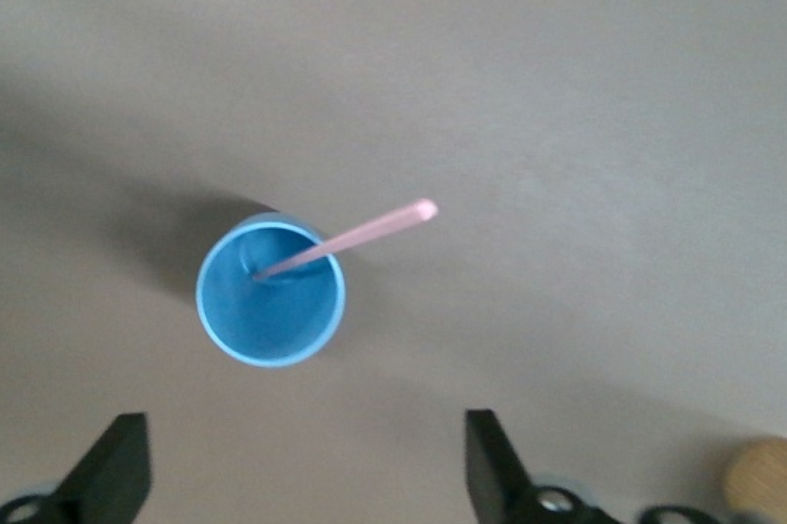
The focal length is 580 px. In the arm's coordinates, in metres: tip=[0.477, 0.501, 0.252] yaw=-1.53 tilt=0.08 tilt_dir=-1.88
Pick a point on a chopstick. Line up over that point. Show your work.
Chopstick: at (346, 239)
Going straight down, the gripper lands at: (302, 248)
Error right in the picture ≈ 0.024 m
Error up in the picture ≈ 0.023 m
Picture right, in the arm's axes = (cos(yaw), sin(yaw)) = (cos(-1.53), sin(-1.53)) = (0.041, -0.999)
Picture up, in the arm's axes = (-sin(yaw), cos(yaw)) = (0.999, 0.041)
Move = error right × picture right + error up × picture up = 0.024 × (0.041, -0.999) + 0.023 × (0.999, 0.041) = (0.024, -0.023) m
Goal = tip + move = (0.477, 0.501) + (0.024, -0.023) = (0.501, 0.478) m
Distance to move = √(0.024² + (-0.023)²) = 0.033 m
Already lined up (within 0.02 m)? 0.033 ≥ 0.02, so no
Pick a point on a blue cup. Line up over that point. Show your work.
Blue cup: at (269, 290)
Going straight down, the gripper lands at: (302, 248)
Error right in the picture ≈ -0.023 m
Error up in the picture ≈ -0.028 m
Picture right, in the arm's axes = (cos(yaw), sin(yaw)) = (cos(-1.53), sin(-1.53)) = (0.041, -0.999)
Picture up, in the arm's axes = (-sin(yaw), cos(yaw)) = (0.999, 0.041)
Move = error right × picture right + error up × picture up = -0.023 × (0.041, -0.999) + (-0.028) × (0.999, 0.041) = (-0.029, 0.022) m
Goal = tip + move = (0.477, 0.501) + (-0.029, 0.022) = (0.448, 0.523) m
Distance to move = √((-0.029)² + 0.022²) = 0.036 m
Already lined up (within 0.02 m)? 0.036 ≥ 0.02, so no
